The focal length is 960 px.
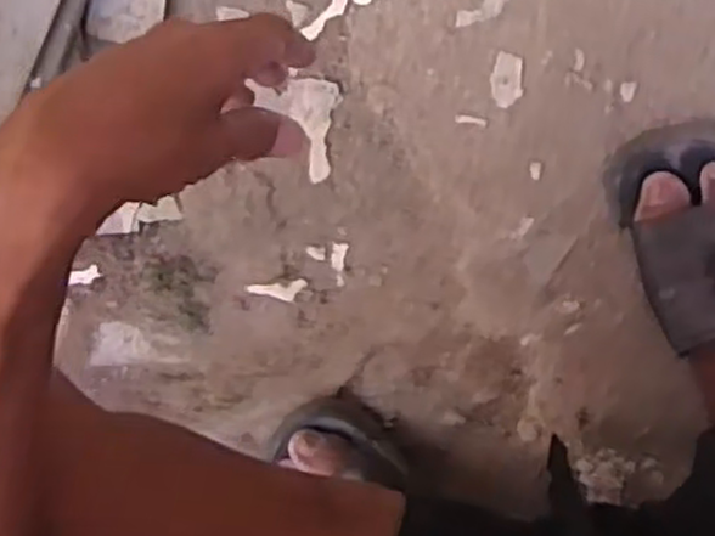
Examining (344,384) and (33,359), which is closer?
(33,359)

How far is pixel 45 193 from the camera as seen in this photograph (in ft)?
1.032

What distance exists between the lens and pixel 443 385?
0.719m

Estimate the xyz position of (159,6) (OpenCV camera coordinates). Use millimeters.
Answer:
(-143, -189, 685)

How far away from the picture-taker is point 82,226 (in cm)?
32.7

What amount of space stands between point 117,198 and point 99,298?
0.442 metres

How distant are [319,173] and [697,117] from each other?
0.266 m

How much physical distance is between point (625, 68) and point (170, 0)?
32.3 cm

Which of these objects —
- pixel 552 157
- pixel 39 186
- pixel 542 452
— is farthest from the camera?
pixel 542 452

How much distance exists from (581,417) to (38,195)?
484mm

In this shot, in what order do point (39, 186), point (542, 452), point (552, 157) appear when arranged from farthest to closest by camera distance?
point (542, 452) → point (552, 157) → point (39, 186)

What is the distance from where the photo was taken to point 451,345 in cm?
70.4

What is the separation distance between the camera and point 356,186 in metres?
0.701

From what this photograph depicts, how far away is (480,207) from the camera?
67.0cm

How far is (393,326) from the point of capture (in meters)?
0.708

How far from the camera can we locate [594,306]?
0.671 meters

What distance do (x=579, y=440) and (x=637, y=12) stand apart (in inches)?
12.03

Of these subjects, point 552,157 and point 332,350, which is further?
point 332,350

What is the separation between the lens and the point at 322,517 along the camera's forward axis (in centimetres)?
45.9

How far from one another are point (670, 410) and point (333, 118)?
311 millimetres

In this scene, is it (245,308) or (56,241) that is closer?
(56,241)

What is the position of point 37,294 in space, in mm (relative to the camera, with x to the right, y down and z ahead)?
(-107, 9, 325)

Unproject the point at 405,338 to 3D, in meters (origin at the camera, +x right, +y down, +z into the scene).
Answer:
(0.035, 0.050, 0.706)
